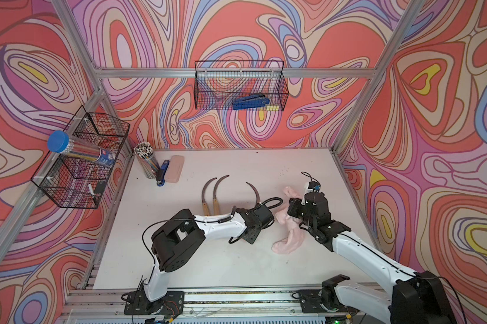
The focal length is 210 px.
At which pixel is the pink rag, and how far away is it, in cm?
(294, 241), 82.3 cm
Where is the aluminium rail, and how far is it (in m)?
(207, 312), 0.741 m
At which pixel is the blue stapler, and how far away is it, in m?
(165, 163), 1.112 m
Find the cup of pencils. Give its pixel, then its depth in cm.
(144, 152), 96.6 cm
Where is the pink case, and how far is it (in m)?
(174, 169), 1.098 m
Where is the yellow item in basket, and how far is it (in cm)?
(274, 108), 86.3 cm
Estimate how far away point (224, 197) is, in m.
1.02
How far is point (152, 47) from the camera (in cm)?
85.7
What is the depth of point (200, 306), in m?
0.75
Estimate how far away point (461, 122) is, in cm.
60.0
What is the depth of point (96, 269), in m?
0.84
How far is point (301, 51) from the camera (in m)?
0.88
